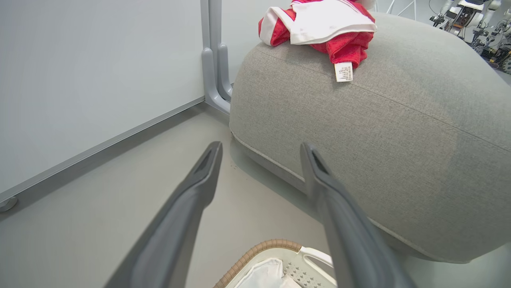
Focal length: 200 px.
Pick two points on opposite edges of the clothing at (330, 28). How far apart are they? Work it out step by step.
Real span ≈ 17.6 cm
Opposite edges: (267, 10), (370, 40)
Span in pixels = sqrt((370 - 267)^2 + (40 - 10)^2) = 107 px
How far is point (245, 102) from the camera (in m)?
0.391
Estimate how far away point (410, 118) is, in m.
0.272
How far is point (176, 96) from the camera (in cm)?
59.0
